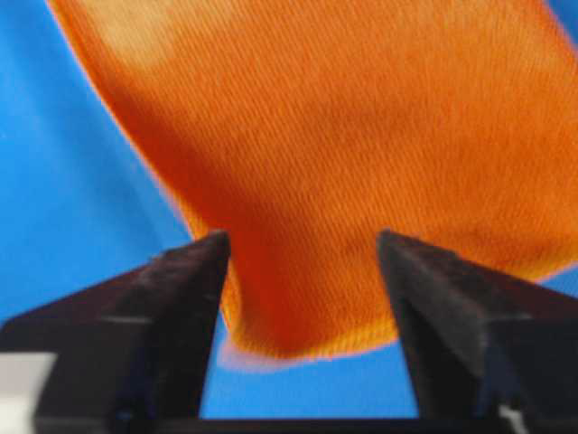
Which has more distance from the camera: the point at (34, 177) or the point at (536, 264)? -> The point at (34, 177)
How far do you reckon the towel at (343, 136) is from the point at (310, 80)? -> 0.021 meters
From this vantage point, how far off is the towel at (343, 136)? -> 0.193 meters
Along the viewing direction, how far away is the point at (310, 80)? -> 0.192 meters
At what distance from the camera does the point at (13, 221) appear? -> 0.226 meters
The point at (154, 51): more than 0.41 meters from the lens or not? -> No
